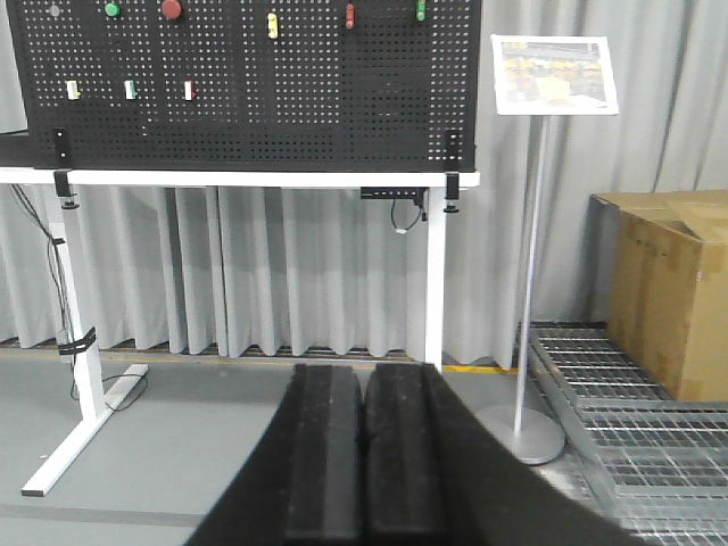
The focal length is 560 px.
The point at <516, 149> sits 6.2 ft from the camera.
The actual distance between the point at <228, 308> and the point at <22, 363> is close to 2.7 ft.
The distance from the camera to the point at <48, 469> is 5.1 ft.
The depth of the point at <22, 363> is 7.1 ft.
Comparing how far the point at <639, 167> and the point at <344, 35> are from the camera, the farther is the point at <639, 167>.
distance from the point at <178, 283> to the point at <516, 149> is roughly 4.3 ft
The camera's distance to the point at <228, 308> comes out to 6.9 ft.
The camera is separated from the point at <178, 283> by 7.0 ft.
